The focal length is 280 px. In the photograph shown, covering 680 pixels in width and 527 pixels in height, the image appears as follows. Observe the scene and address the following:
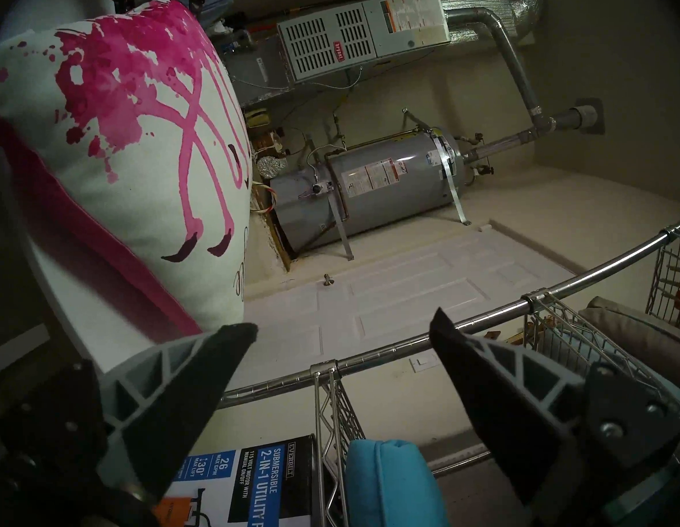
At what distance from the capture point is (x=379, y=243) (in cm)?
203.6

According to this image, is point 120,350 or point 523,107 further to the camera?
point 523,107

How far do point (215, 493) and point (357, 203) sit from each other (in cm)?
184.5

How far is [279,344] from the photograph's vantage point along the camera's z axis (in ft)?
4.567

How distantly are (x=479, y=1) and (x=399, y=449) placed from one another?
2.544 m

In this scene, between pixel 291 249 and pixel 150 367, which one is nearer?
pixel 150 367

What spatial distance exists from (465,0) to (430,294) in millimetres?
1987

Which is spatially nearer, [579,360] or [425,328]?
[579,360]

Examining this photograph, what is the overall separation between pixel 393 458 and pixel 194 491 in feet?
0.946

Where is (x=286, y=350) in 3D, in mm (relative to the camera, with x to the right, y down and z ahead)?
(-259, 416, 1336)

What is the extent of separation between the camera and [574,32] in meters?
1.508

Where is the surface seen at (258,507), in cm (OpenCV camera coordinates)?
(-9.8, 29.6, 29.6)

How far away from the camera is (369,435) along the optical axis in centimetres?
81.6

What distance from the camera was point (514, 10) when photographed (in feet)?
5.184

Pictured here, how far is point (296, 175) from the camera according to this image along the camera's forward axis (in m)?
1.970

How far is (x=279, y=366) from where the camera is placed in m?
1.241

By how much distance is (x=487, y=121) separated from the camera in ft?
7.806

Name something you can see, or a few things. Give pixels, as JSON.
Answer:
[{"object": "cushion", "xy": [137, 155]}]
